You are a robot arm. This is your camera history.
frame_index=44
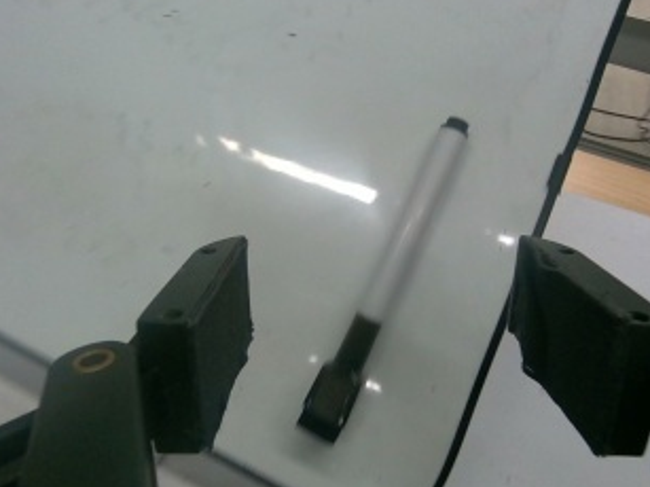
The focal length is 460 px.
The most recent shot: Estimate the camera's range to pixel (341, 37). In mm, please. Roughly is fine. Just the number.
179
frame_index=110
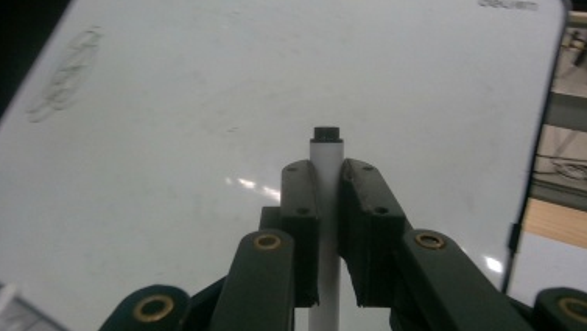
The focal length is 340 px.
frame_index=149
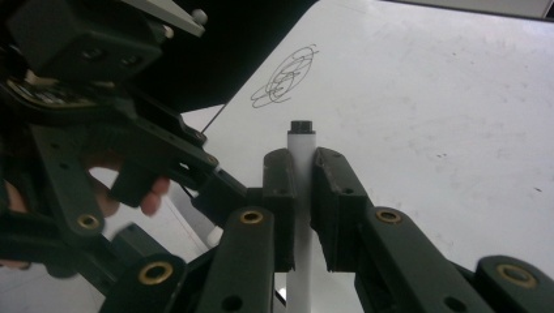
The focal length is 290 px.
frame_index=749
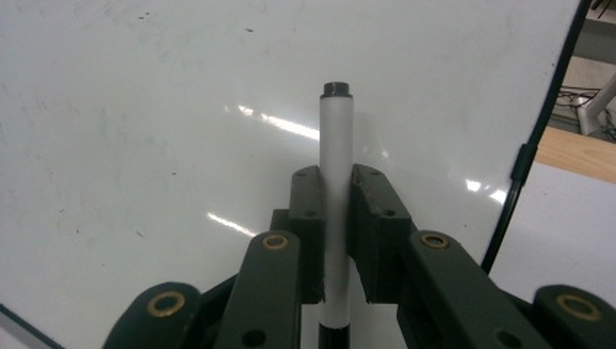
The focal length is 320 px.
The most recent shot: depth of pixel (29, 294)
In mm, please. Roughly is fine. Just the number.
150
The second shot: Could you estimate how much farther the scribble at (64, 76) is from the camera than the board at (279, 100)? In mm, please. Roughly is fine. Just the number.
74
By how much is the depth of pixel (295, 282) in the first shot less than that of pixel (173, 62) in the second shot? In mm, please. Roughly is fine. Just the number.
88
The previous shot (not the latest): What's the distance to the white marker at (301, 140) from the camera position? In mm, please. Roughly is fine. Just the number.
105
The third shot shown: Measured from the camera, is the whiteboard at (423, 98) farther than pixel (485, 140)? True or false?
True
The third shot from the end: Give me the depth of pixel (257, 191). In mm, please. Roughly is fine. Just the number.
205
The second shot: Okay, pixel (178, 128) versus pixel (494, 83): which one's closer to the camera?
pixel (494, 83)
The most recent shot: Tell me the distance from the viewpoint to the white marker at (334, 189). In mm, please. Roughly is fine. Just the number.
94
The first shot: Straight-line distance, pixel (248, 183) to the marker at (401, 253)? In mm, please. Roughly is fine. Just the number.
66
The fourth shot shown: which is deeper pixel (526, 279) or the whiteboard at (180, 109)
pixel (526, 279)
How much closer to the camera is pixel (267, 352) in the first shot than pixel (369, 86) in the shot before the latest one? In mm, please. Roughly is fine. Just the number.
91
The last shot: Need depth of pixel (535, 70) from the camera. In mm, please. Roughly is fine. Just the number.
105
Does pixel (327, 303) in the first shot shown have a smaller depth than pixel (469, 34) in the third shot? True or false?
True
